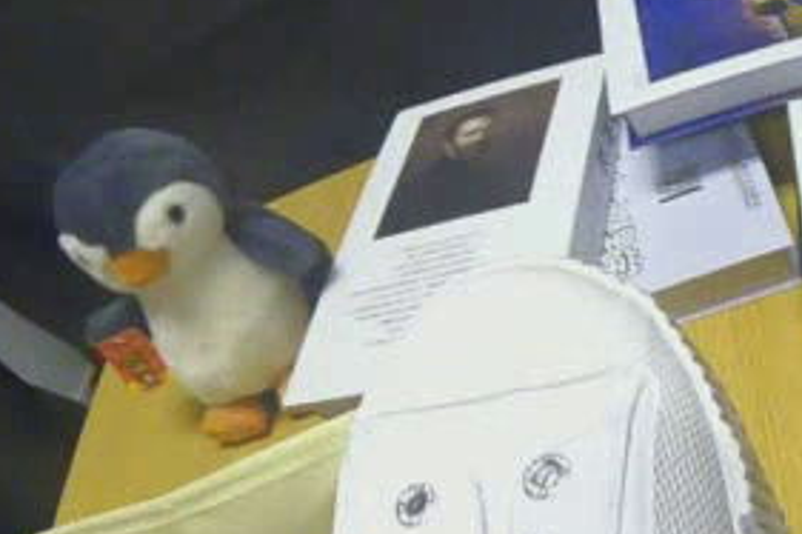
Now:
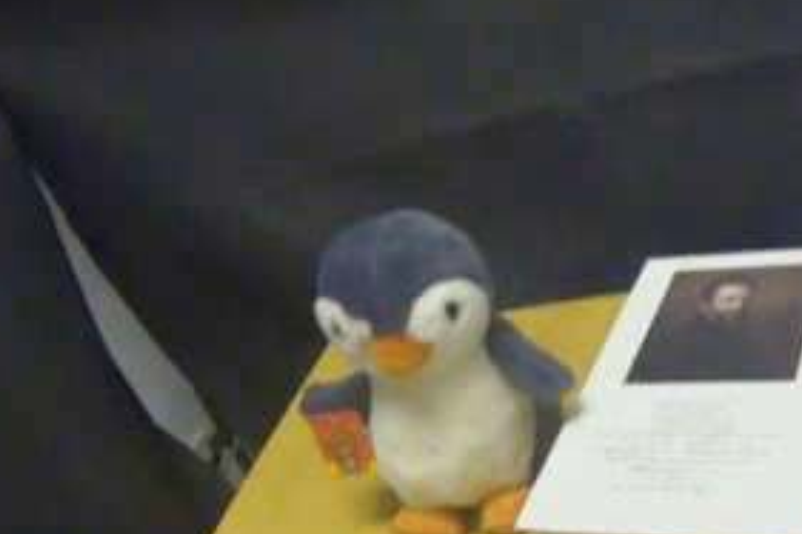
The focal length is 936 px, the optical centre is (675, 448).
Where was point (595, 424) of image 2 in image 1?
[347, 286]
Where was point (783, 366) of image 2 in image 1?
[521, 188]
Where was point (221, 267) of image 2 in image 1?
[33, 220]
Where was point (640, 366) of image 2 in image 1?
[389, 220]
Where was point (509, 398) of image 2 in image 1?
[265, 281]
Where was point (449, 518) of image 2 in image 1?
[250, 408]
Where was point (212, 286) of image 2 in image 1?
[32, 241]
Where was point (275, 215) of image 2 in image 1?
[65, 159]
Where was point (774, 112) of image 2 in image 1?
out of view
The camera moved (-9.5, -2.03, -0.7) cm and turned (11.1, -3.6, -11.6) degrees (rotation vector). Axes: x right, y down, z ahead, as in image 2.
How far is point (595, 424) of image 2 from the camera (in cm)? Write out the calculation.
Match in image 1: (347, 286)
Lens distortion: too large to triangulate
Estimated depth ≈ 53.9 cm
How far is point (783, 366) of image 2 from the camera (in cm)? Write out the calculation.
Match in image 1: (521, 188)
Lens distortion: too large to triangulate
Estimated depth ≈ 53.7 cm
